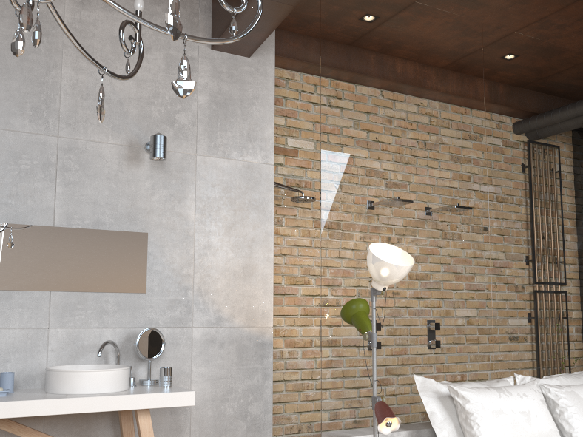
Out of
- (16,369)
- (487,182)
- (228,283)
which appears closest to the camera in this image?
(16,369)

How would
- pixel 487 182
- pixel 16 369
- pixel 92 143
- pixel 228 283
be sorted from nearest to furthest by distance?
pixel 16 369
pixel 92 143
pixel 228 283
pixel 487 182

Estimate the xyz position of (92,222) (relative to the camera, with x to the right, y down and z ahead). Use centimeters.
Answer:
(-120, 3, 397)

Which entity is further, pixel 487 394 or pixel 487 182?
pixel 487 182

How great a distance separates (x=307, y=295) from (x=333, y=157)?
1.40 meters

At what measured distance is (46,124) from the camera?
393 cm

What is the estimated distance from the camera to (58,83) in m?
3.99

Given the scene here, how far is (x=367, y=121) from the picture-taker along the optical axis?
4278 millimetres

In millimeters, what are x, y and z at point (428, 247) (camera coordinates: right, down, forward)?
(922, 194, 4388)

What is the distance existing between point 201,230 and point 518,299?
2.33 m

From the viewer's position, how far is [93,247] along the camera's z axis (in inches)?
156

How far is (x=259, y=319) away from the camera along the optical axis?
14.5 feet

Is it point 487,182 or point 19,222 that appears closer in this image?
point 19,222

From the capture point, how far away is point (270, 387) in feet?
14.4

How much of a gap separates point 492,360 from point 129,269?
254cm

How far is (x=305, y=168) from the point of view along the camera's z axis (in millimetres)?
5261

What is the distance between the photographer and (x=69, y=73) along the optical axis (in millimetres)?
4036

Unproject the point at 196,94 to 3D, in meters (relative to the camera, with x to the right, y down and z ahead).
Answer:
(-0.63, -0.83, 4.42)

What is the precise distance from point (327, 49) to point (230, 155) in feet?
3.12

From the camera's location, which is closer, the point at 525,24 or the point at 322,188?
the point at 322,188

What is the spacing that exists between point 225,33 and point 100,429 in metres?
2.59

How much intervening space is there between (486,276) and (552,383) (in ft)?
2.73

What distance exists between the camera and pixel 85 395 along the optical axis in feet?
11.0
